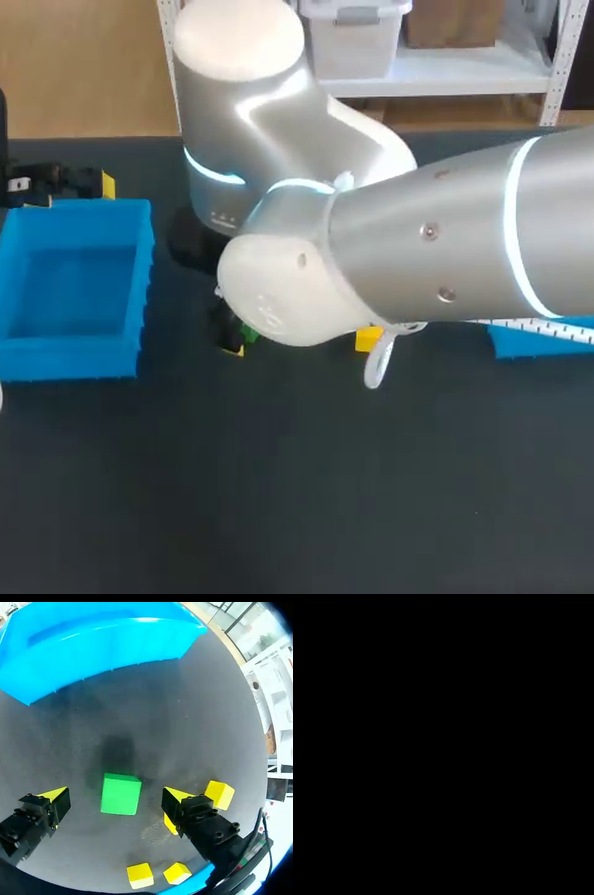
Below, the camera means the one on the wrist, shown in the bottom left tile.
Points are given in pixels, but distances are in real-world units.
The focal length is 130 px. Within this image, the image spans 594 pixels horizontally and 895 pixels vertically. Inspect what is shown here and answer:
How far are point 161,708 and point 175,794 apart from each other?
8.9cm

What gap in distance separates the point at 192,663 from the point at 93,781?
0.670 ft

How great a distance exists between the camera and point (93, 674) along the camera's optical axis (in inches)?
4.55

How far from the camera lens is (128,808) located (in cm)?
9.4

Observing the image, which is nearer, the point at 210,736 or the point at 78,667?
the point at 78,667

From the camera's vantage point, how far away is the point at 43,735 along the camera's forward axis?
0.101m

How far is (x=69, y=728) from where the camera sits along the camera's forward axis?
0.360 feet

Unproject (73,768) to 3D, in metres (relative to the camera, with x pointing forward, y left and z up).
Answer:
(0.109, 0.069, -0.020)

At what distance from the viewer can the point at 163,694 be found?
0.137 metres

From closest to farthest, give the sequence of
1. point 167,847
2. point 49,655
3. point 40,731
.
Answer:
1. point 49,655
2. point 40,731
3. point 167,847

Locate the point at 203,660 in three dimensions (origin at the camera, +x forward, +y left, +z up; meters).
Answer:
(0.161, -0.101, 0.140)

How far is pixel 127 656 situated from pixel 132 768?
0.118m

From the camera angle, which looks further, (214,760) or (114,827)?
(214,760)

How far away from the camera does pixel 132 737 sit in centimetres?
12.5

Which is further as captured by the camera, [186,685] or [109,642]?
[186,685]

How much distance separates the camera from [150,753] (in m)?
0.129

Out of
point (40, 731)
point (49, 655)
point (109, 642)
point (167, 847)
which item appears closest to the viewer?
point (49, 655)

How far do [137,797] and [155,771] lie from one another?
0.132 feet

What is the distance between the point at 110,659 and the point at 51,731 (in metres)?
0.096

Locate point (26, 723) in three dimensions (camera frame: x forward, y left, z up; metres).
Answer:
(0.095, 0.131, 0.028)

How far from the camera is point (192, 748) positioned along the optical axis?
0.143m

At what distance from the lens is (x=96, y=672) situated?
114mm

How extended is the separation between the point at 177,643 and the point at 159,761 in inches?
5.50
